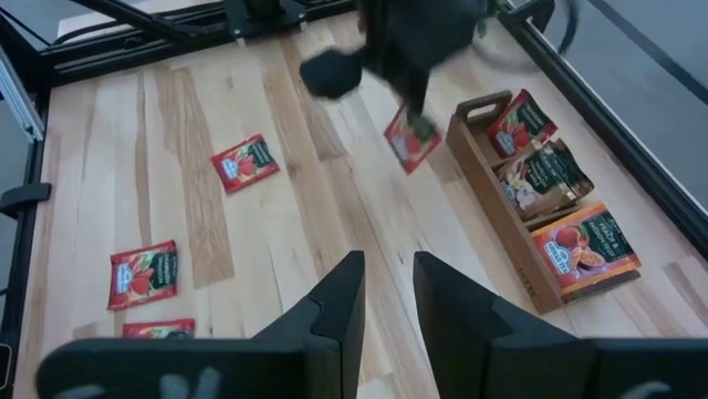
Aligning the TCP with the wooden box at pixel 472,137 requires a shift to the right.
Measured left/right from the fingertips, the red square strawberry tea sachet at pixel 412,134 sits 5 cm to the right.
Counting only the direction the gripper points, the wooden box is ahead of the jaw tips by 32 cm.
